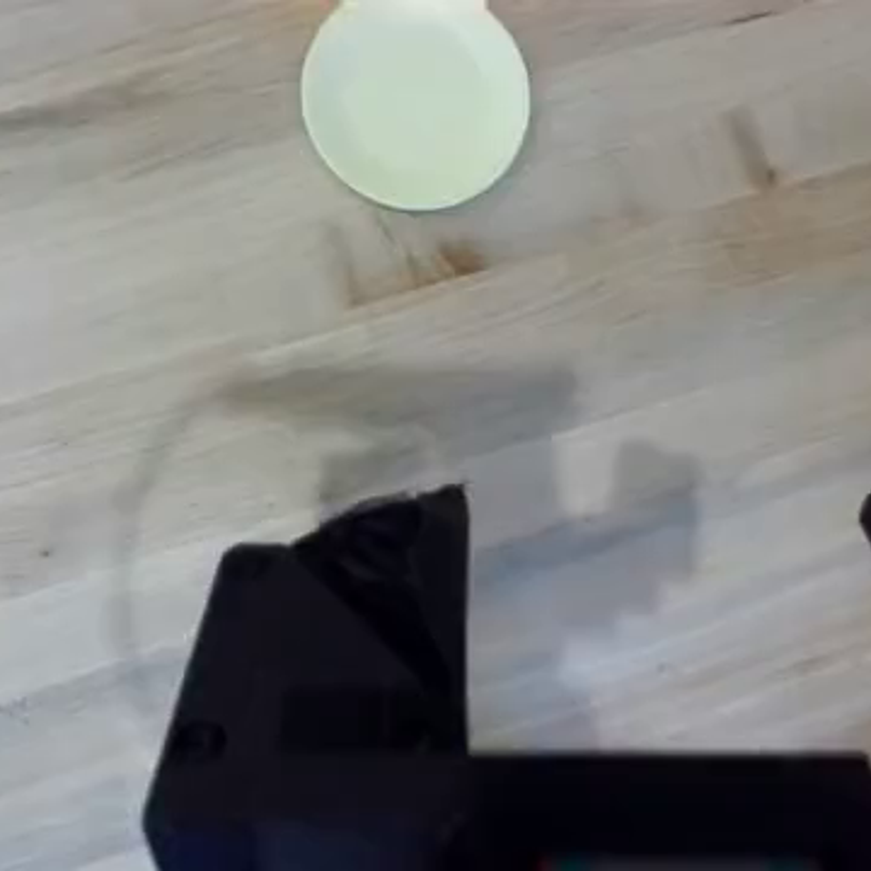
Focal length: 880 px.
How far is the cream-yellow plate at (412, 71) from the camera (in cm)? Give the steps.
True size ≈ 11.3 cm
Edge pixels: (303, 105), (528, 105)
Size in the image = 528 − 303 = 225 px
Distance = focal length × true size / size in the image = 880 × 11.3 / 225 = 44.2 cm
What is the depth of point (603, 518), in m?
0.462
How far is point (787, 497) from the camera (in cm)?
47.2
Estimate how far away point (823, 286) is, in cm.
47.3
